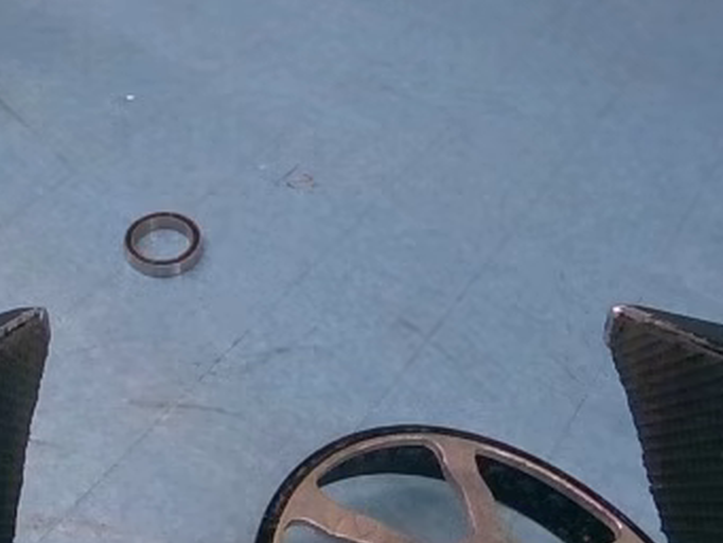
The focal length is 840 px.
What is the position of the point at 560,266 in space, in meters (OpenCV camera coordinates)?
(0.060, -0.002, 0.268)

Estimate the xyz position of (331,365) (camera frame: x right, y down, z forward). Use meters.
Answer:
(-0.008, 0.025, 0.223)

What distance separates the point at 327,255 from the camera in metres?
0.251

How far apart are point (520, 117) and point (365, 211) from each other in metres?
0.086

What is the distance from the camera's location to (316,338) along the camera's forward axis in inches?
9.00

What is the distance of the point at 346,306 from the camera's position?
239 mm

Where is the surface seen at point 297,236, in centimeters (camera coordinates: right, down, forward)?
(-2.0, -1.1, 25.4)

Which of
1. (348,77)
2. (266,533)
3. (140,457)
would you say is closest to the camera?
(266,533)

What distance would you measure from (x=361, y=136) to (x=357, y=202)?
34 millimetres

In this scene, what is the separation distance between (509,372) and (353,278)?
5.0 cm

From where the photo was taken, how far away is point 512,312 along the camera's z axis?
0.821 ft

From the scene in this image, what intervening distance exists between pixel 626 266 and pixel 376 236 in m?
0.079

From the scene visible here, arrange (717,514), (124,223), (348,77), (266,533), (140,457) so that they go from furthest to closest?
(348,77) > (124,223) > (140,457) > (266,533) > (717,514)

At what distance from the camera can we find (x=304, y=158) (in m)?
0.279

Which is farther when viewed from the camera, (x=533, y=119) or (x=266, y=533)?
(x=533, y=119)

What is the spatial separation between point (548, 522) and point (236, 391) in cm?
7.8

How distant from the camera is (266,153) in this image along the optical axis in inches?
10.91

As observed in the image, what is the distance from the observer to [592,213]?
0.946 ft

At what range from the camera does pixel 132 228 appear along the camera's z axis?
23.7 centimetres

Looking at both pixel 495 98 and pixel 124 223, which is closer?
pixel 124 223

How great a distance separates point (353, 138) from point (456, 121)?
4.2 centimetres

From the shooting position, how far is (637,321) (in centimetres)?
10.4
